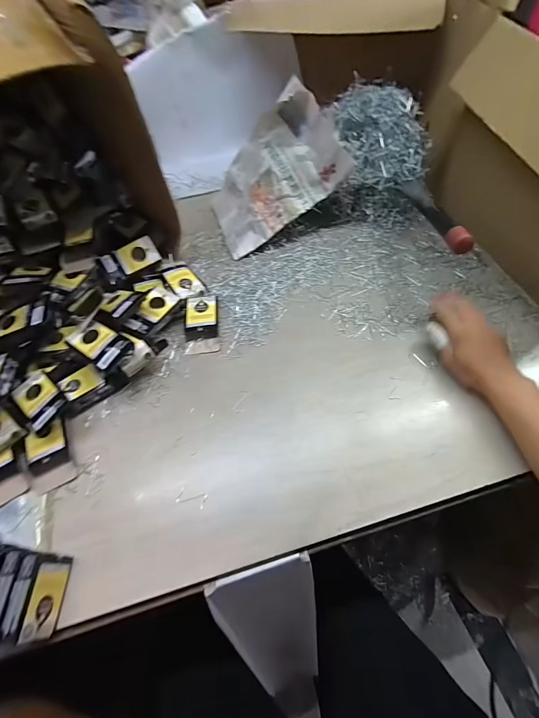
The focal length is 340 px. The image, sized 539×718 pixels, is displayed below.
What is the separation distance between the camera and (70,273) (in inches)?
21.49

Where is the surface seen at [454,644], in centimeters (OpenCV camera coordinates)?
(49.2, 75.9, 89.9)

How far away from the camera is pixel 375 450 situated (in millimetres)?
417

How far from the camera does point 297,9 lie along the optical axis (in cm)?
62.2

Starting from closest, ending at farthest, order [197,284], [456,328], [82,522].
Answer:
[82,522] → [456,328] → [197,284]

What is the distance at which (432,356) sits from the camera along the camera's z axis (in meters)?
0.480

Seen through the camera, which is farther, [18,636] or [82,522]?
[82,522]

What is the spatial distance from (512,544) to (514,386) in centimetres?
39.5

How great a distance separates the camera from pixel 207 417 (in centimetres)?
46.0

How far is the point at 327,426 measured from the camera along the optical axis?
449mm

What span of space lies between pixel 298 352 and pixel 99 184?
422mm

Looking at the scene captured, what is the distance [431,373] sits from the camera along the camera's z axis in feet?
1.529

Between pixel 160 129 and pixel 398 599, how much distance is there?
135.1cm

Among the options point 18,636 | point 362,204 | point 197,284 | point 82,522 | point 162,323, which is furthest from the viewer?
point 362,204

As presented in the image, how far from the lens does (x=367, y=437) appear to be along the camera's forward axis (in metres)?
0.431

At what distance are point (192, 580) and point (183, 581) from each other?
0.035 feet

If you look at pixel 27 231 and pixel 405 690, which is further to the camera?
pixel 27 231

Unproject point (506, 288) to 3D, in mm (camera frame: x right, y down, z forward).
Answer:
(373, -112, 534)

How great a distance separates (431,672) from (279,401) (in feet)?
1.421

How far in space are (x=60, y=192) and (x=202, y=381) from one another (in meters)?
0.387

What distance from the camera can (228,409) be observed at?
464 millimetres

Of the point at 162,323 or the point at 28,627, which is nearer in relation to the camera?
the point at 28,627

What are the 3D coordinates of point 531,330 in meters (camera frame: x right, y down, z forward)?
(0.385, -0.042, 0.497)
